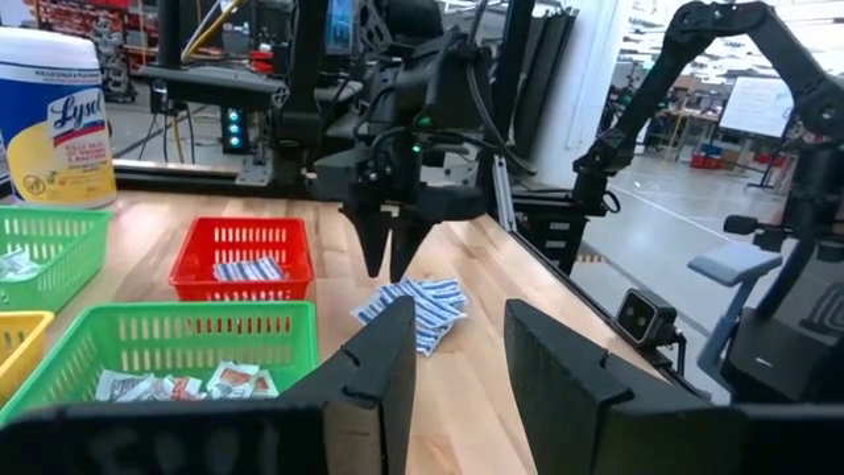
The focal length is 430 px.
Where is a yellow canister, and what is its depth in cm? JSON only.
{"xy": [54, 124], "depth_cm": 49.1}
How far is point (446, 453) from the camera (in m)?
0.292
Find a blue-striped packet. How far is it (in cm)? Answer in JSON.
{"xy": [261, 269], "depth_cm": 43.4}
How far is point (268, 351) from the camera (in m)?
0.331
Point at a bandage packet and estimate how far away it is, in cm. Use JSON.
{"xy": [232, 381], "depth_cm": 30.3}
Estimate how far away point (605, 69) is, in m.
3.042
